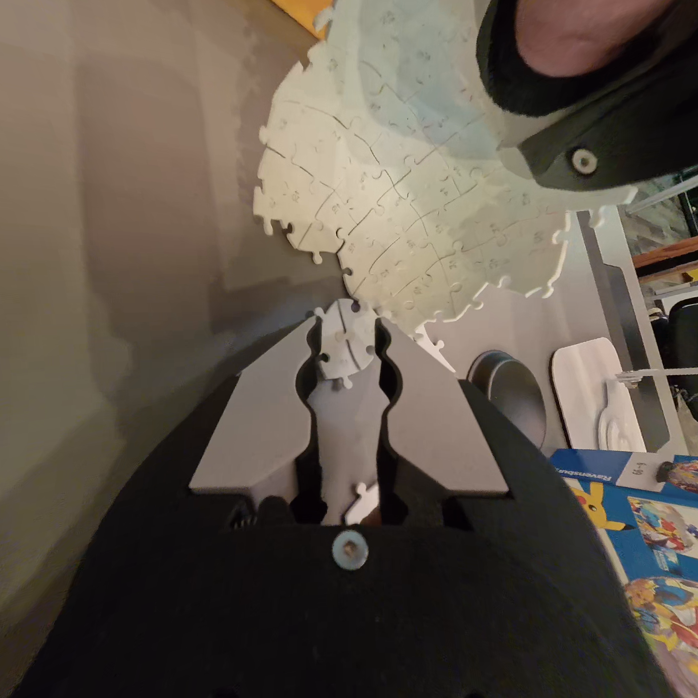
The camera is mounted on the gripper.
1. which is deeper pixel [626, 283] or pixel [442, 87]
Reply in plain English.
It's pixel [626, 283].
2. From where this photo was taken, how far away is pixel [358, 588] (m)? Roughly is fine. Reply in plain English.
0.05 m from the camera.
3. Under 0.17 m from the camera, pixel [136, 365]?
Yes
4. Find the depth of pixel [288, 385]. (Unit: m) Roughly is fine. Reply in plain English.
Estimated at 0.09 m.
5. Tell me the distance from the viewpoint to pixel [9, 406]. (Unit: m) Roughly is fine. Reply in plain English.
0.09 m, roughly.
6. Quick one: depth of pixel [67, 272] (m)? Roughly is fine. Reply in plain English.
Estimated at 0.11 m.
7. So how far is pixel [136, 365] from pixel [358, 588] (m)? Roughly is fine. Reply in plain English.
roughly 0.11 m
